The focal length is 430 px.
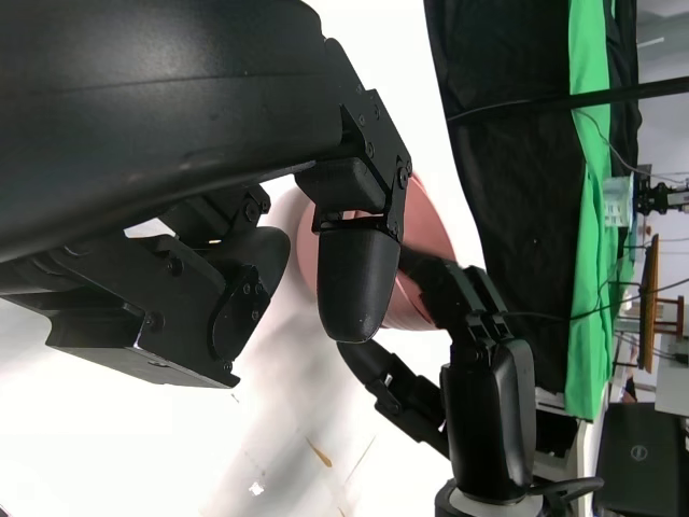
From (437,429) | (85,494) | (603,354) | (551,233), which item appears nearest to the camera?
(85,494)

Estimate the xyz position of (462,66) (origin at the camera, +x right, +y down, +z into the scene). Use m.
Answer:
(0.218, -0.375, 0.826)

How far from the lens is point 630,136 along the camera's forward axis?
1134mm

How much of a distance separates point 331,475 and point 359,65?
1.198ft

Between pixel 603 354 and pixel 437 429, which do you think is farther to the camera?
pixel 603 354

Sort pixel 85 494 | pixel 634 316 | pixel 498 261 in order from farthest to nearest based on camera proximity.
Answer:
pixel 634 316
pixel 498 261
pixel 85 494

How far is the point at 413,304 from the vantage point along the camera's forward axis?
0.27 metres

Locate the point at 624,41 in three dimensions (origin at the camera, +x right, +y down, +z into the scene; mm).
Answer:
(704, -557, 1083)

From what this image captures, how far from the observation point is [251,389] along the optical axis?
11.66 inches

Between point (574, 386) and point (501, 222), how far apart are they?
46.4cm

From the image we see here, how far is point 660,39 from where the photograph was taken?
5.324ft

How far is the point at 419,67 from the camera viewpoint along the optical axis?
477mm

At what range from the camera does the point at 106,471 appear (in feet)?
0.72

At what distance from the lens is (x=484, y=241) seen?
3.203 feet

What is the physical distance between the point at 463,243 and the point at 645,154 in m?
1.64

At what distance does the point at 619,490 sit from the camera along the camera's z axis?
1271 mm

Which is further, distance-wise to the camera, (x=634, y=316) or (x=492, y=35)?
(x=634, y=316)

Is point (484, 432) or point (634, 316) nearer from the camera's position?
point (484, 432)

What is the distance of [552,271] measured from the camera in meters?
0.93

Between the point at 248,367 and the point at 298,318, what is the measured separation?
57mm

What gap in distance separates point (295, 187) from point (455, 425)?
0.654ft

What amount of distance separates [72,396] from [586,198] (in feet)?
2.95

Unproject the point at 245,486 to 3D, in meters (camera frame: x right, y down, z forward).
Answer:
(-0.072, 0.158, 0.294)
